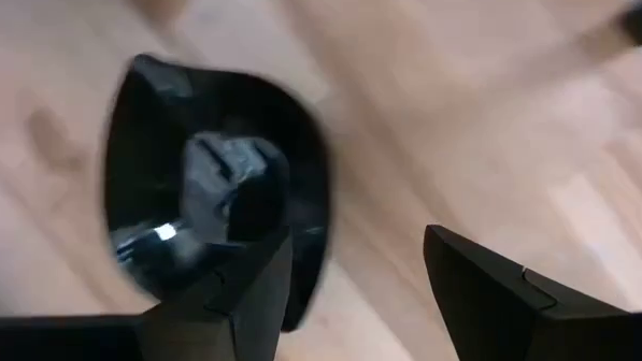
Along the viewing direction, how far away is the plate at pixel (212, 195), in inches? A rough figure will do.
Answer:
5 in
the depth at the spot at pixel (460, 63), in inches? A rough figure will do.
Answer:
5 in
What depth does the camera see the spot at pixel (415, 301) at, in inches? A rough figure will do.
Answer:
6 in
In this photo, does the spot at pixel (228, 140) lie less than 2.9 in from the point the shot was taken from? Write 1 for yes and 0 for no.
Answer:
0
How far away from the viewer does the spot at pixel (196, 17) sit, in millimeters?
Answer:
144 mm
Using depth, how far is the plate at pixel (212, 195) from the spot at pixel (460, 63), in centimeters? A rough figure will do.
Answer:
11 cm
